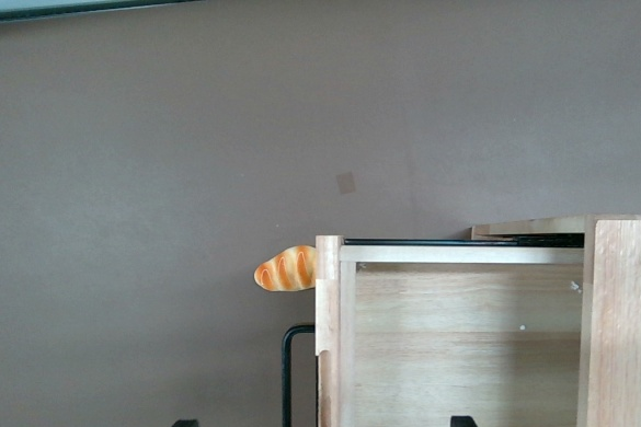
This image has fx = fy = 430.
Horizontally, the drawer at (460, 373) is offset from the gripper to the right.
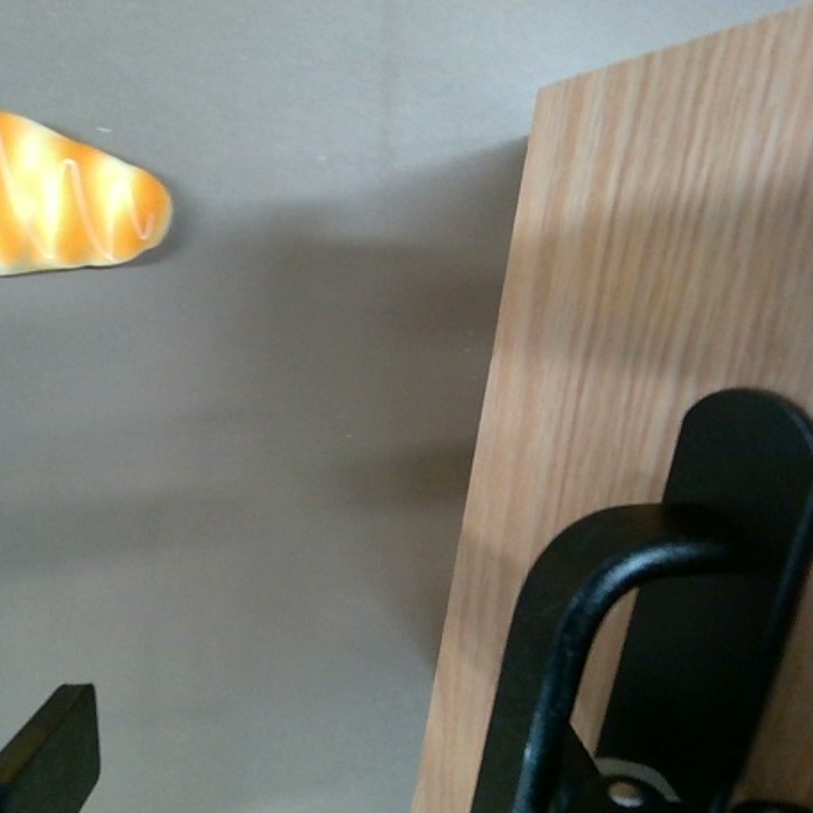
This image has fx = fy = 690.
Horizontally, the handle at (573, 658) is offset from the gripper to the right.
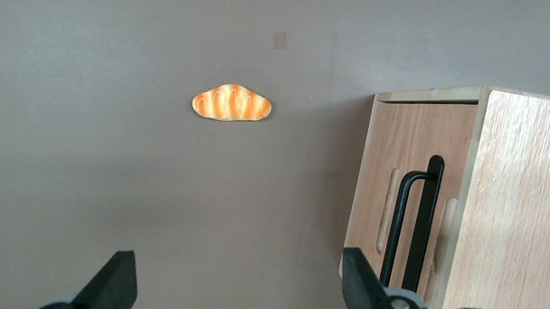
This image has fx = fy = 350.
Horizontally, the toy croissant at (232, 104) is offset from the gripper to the left.
